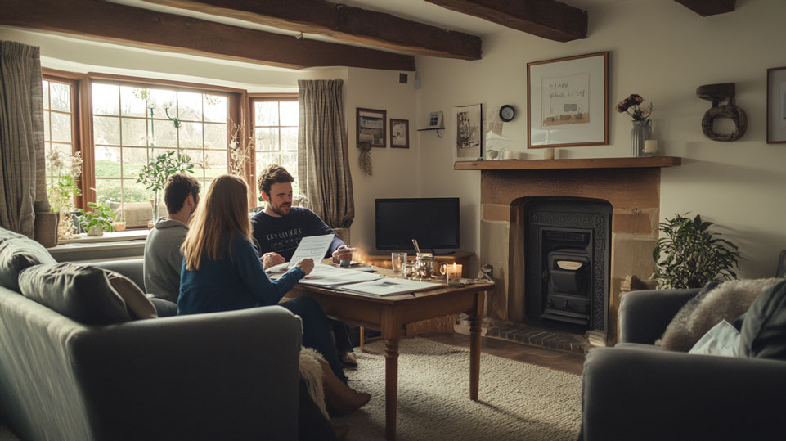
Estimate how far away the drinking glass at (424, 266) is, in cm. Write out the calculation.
Endpoints: (424, 252), (424, 279)
Actual size ≈ 14.0 cm
Apparent size = 279 − 252 = 27 px
Focal length ≈ 590 px
Depth = focal length × actual size ÷ apparent size = 590 × 14.0 ÷ 27 = 305.9 cm
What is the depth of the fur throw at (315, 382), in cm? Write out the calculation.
Endpoints: (302, 346), (329, 419)
Actual size ≈ 32.2 cm
Apparent size = √((329 − 302)² + (419 − 346)²) = 78 px
Depth = focal length × actual size ÷ apparent size = 590 × 32.2 ÷ 78 = 243.6 cm
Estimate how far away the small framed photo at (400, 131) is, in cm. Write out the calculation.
Endpoints: (399, 119), (399, 148)
Actual size ≈ 27.4 cm
Apparent size = 148 − 119 = 29 px
Depth = focal length × actual size ÷ apparent size = 590 × 27.4 ÷ 29 = 557.4 cm
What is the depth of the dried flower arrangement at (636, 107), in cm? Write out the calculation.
Endpoints: (618, 102), (649, 119)
Actual size ≈ 23.1 cm
Apparent size = √((649 − 618)² + (119 − 102)²) = 35 px
Depth = focal length × actual size ÷ apparent size = 590 × 23.1 ÷ 35 = 389.4 cm
